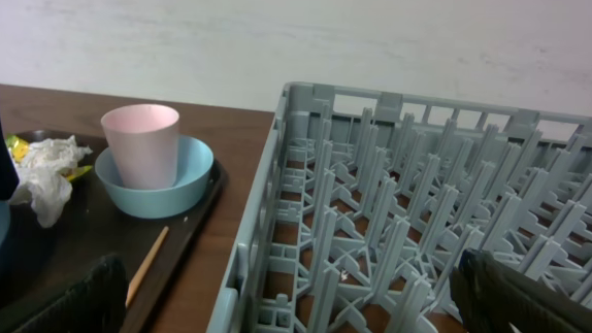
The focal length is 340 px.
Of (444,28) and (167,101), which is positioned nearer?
(444,28)

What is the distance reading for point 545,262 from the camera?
0.250m

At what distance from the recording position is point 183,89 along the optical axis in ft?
1.964

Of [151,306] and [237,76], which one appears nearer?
[151,306]

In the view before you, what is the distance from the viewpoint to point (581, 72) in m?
0.562

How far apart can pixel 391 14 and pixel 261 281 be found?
1.503ft

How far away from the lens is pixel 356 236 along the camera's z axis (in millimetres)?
337

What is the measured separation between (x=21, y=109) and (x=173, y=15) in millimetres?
288

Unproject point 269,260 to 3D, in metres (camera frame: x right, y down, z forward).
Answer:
(-0.023, 0.082, 0.296)

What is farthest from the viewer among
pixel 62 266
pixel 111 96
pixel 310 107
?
pixel 111 96

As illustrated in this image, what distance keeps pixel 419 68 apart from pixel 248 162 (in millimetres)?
336

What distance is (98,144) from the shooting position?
443mm

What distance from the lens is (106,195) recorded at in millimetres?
358

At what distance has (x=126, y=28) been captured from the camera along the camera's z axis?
548 millimetres

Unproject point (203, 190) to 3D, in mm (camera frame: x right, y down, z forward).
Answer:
(-101, 26, 362)

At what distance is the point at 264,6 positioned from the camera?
20.64 inches

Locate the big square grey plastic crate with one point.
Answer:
(391, 211)

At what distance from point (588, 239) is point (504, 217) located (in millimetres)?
193
